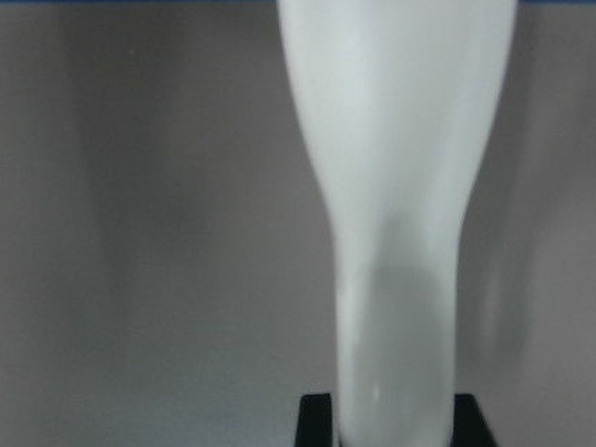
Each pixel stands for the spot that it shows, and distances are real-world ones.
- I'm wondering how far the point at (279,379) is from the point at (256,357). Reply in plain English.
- The distance is about 14 mm.
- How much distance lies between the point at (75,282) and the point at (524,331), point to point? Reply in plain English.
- Best guess: 151 mm.
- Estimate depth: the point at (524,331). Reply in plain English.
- Roughly 225 mm.
